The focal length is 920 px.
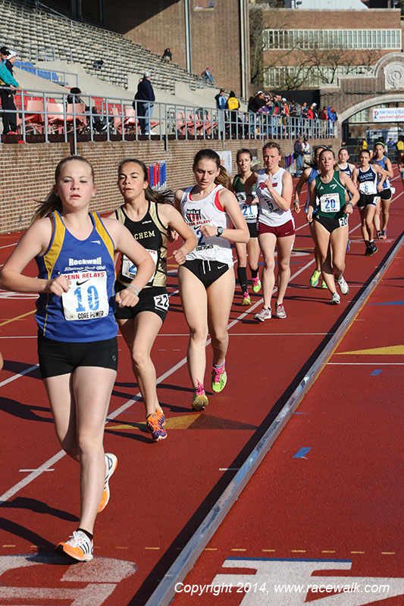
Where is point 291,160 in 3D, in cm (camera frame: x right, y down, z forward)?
(438, -700, 4519)

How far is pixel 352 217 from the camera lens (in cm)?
2948

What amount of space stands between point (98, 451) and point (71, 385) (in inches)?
14.9

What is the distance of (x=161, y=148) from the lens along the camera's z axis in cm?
3288

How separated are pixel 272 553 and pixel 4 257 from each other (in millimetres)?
13886

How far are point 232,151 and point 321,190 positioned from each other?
2871 cm

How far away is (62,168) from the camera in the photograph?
4.80 metres

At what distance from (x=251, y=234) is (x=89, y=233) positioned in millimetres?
8998

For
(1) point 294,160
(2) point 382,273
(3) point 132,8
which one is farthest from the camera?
(3) point 132,8

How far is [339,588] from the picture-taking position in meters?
4.26

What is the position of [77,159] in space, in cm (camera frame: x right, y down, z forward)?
(-66, -76, 488)

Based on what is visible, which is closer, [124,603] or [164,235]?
[124,603]

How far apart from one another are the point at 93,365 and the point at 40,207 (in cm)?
91

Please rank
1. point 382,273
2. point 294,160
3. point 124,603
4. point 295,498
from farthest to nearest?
point 294,160 → point 382,273 → point 295,498 → point 124,603

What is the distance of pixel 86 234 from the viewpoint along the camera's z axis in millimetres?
4863

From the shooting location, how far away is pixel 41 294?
4.91 m

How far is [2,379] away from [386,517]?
5069 mm

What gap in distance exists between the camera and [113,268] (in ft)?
16.2

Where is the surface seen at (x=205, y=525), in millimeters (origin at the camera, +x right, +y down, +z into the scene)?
(20, 1169, 4848)

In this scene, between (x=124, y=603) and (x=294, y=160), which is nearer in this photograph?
(x=124, y=603)

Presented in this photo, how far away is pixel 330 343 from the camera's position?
9820 mm

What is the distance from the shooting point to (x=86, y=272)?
480cm

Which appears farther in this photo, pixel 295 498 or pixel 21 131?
pixel 21 131
